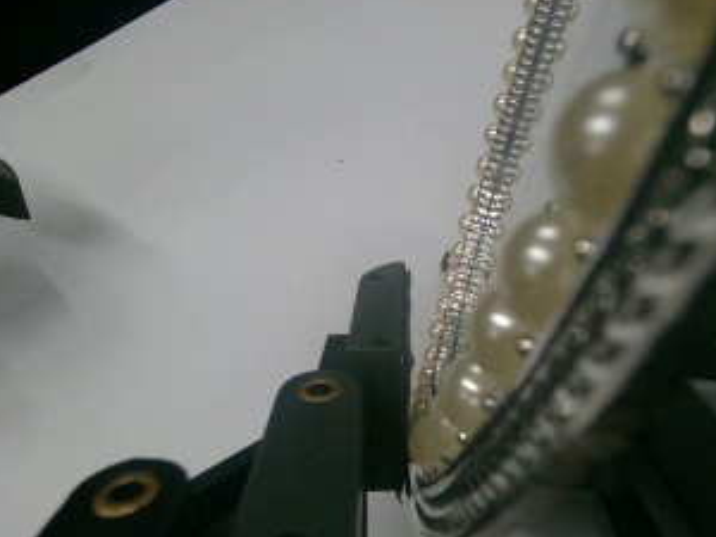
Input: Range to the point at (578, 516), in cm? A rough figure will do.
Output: 10 cm.
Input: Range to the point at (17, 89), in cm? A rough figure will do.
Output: 39 cm.
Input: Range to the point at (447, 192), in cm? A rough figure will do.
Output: 19 cm.
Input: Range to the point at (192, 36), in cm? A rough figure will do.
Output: 37 cm.
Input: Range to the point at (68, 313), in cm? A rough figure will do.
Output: 21 cm.
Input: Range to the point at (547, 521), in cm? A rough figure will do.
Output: 10 cm.
